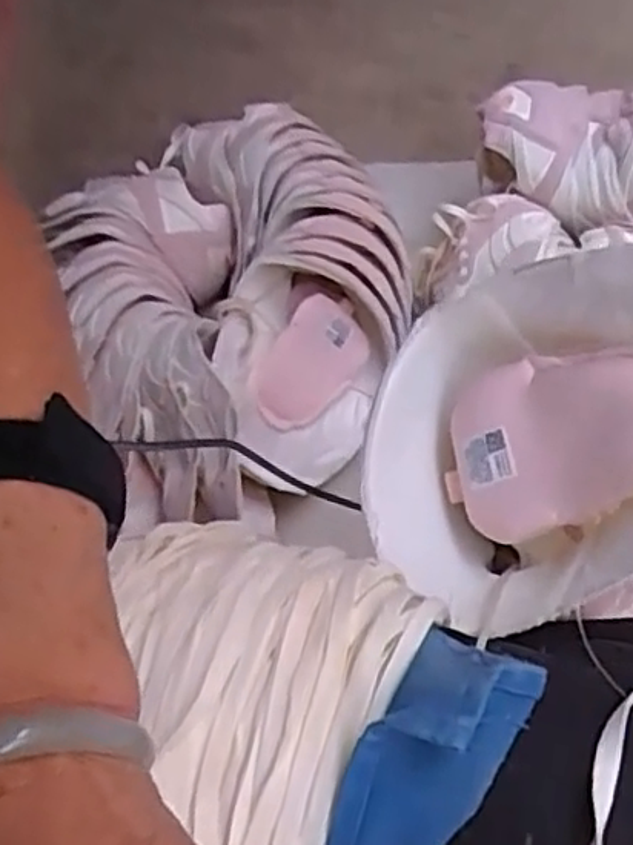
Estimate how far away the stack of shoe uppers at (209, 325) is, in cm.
86.1
